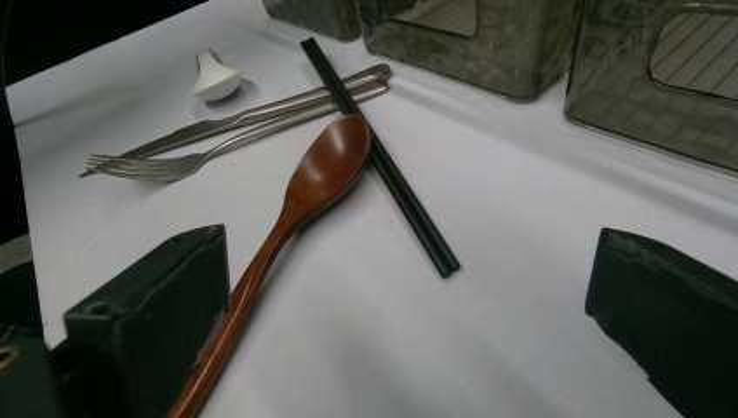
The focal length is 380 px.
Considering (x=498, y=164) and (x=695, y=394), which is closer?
(x=695, y=394)

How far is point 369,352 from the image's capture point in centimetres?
13.8

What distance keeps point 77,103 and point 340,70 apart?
0.896 feet

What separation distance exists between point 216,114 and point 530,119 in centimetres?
22.1

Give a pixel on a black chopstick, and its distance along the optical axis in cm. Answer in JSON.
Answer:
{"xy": [383, 164], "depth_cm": 19.7}

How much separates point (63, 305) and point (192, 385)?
10.5cm

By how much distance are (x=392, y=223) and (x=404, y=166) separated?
0.130 ft

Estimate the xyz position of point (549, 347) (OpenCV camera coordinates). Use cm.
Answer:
(6.0, 4.6, 12.5)

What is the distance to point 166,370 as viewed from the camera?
6.6 centimetres

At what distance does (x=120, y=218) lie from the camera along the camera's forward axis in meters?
0.23

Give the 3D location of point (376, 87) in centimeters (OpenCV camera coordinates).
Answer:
(0.6, -8.2, 25.7)

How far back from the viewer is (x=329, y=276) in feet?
0.54

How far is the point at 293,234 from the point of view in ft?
0.58

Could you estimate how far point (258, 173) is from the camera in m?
0.23

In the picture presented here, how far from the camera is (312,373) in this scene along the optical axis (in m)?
0.14

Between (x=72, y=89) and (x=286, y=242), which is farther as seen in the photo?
(x=72, y=89)

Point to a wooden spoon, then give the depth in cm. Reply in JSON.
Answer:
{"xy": [326, 171], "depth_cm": 19.4}

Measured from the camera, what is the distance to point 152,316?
0.06m

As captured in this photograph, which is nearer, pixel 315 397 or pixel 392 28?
pixel 315 397
